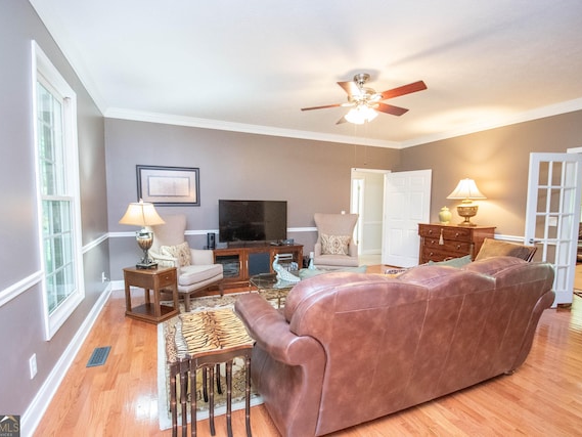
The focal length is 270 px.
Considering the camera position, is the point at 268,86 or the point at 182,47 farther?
the point at 268,86

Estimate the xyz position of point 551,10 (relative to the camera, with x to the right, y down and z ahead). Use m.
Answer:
(1.71, -1.37, 1.87)

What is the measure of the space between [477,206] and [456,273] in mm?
3557

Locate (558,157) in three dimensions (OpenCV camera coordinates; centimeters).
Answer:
(329, -76, 349)

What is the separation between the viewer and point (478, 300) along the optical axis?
1.58m

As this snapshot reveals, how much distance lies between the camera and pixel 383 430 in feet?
5.18

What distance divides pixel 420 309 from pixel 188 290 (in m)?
2.56

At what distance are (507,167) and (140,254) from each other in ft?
18.3

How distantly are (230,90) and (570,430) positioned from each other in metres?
3.82

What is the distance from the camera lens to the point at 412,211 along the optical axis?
5.49 m

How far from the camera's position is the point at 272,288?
104 inches

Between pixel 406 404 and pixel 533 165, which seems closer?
pixel 406 404

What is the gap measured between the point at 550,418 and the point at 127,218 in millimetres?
3837

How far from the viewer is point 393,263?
18.9 feet

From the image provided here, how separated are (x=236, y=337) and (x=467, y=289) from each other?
1.39 metres

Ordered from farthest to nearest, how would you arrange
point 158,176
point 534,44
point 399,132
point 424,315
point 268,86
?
point 399,132 → point 158,176 → point 268,86 → point 534,44 → point 424,315

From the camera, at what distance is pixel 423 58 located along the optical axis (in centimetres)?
246

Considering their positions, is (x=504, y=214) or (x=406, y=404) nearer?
(x=406, y=404)

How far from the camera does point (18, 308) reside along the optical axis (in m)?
1.42

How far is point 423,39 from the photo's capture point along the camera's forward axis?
7.12 feet

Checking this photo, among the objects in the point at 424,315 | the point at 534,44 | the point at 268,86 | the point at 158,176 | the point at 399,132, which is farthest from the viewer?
the point at 399,132

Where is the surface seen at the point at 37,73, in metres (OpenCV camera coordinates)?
(-1.79, -1.02, 1.87)

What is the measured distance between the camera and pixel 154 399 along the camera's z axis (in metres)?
1.77
